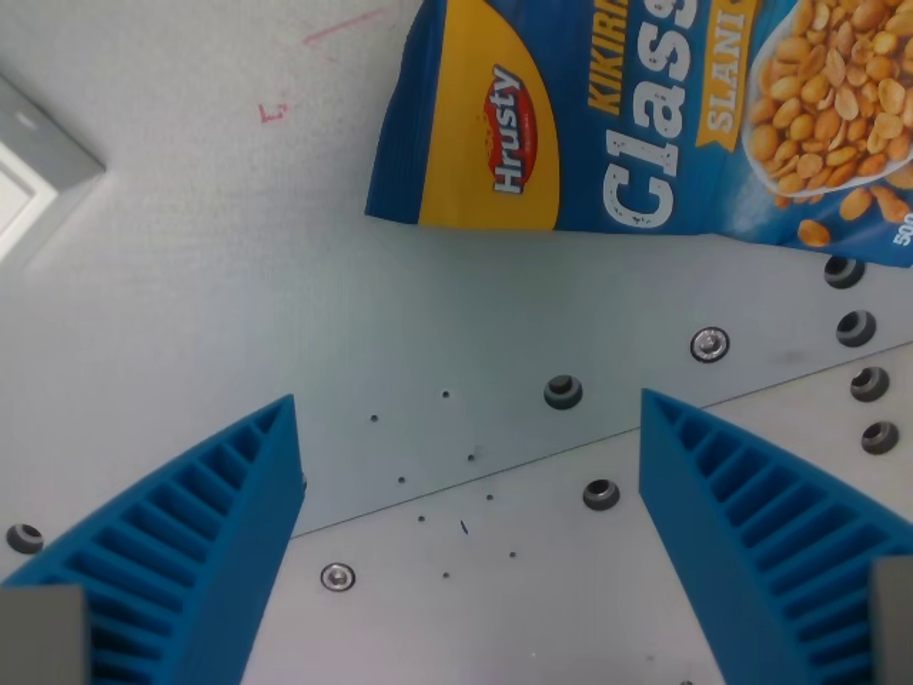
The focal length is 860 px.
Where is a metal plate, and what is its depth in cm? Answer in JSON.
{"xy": [220, 278], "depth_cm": 31.8}
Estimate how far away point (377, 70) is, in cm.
28.9
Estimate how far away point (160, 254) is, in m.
0.313
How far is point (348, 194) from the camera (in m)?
0.306
